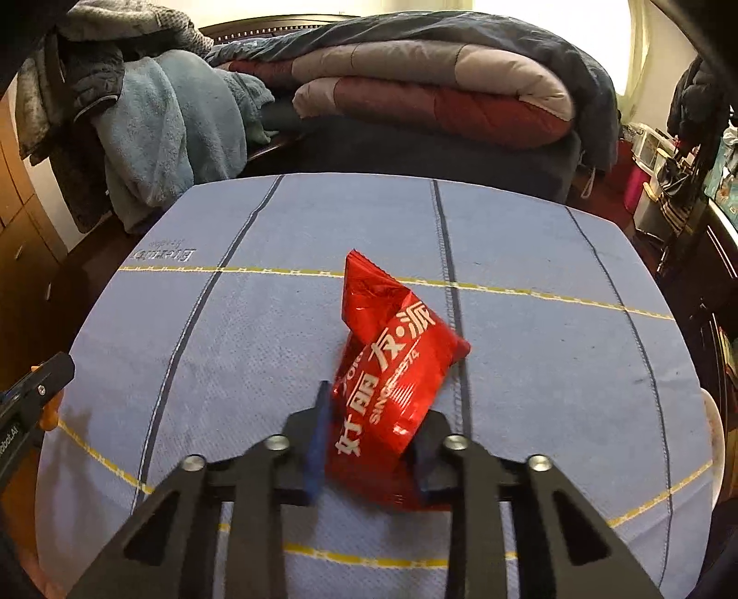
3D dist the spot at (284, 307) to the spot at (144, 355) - 106 mm.
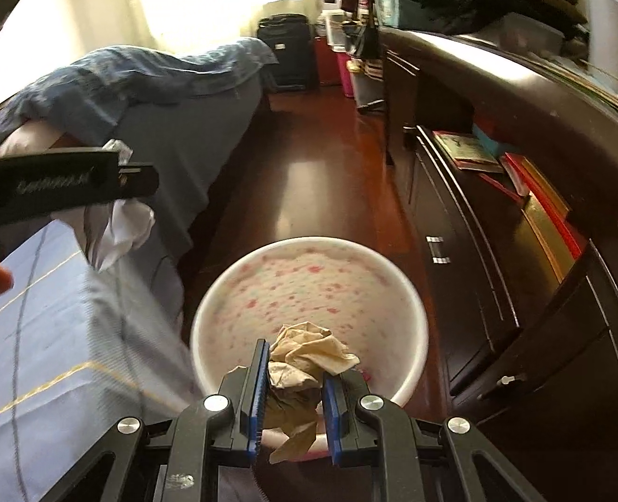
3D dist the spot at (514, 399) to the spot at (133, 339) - 451 mm.
